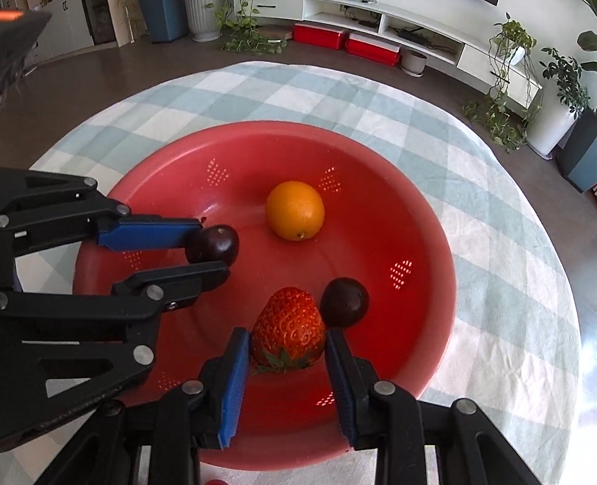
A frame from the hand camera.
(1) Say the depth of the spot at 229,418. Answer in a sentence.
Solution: The distance from the camera to the spot at 229,418 is 6.8 cm.
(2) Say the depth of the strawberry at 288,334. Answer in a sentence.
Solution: The distance from the camera to the strawberry at 288,334 is 11.1 cm.
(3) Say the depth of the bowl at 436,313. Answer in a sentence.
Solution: The distance from the camera to the bowl at 436,313 is 11.6 cm.
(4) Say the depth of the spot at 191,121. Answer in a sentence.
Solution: The distance from the camera to the spot at 191,121 is 26.8 cm.
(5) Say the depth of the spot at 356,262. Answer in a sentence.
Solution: The distance from the camera to the spot at 356,262 is 18.2 cm.
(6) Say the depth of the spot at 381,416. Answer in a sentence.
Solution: The distance from the camera to the spot at 381,416 is 6.7 cm.
